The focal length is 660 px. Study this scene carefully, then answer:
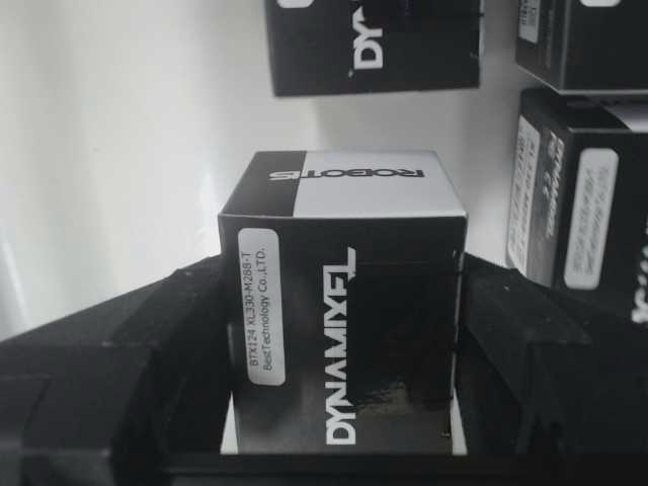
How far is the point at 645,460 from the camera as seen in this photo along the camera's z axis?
68mm

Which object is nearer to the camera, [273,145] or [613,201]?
[613,201]

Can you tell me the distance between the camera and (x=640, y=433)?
0.234 feet

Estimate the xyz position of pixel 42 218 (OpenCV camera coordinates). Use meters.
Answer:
(-0.097, -0.012, 0.229)

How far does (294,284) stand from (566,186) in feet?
0.23

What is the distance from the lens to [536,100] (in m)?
0.18

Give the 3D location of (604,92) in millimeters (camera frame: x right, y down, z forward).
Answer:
(63, -35, 144)

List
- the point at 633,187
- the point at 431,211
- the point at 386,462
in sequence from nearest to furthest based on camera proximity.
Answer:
the point at 386,462, the point at 431,211, the point at 633,187

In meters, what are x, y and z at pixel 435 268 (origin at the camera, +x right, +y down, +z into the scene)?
(0.022, 0.003, 0.127)

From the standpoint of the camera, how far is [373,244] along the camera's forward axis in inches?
4.93

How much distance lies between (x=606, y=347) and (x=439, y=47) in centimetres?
7.8

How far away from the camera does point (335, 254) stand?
0.13 metres

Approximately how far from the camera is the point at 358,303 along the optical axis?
130 millimetres

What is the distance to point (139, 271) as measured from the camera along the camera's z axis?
0.23 metres

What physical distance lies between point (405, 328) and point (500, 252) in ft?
0.32

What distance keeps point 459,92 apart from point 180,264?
0.11 metres

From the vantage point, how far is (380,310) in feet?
0.43

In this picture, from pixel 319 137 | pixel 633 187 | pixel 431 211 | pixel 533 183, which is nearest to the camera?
pixel 431 211

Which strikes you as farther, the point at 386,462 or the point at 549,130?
the point at 549,130

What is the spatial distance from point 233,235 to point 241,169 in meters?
0.09

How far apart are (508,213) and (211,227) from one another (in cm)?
9.9

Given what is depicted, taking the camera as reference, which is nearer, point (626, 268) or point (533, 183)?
point (626, 268)

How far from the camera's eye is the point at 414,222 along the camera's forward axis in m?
0.12
